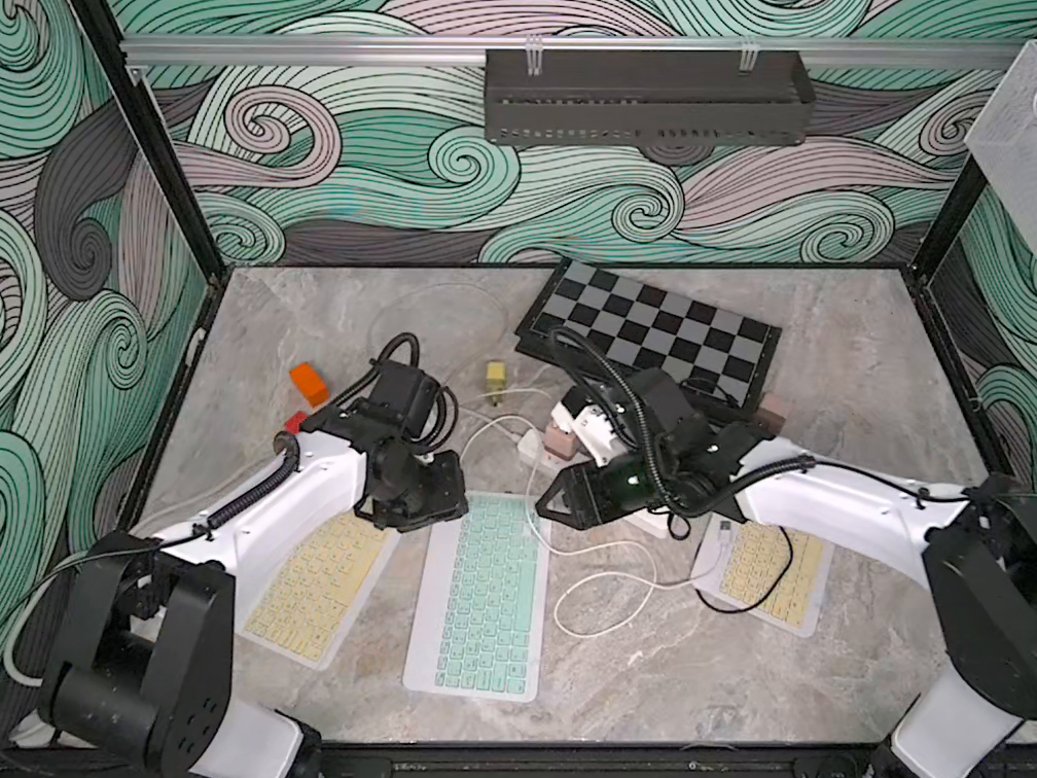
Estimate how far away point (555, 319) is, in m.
1.123
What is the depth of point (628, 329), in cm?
110.5
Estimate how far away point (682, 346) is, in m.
1.086
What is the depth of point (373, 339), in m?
1.149
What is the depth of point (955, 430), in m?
1.047
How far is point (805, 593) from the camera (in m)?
0.888
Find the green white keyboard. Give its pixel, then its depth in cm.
(478, 631), 85.5 cm
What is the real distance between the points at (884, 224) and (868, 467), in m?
0.447
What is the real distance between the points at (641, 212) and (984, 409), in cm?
59.7
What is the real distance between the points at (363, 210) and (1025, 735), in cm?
109.3
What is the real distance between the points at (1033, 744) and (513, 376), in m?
0.736
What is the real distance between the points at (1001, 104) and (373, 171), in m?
0.869
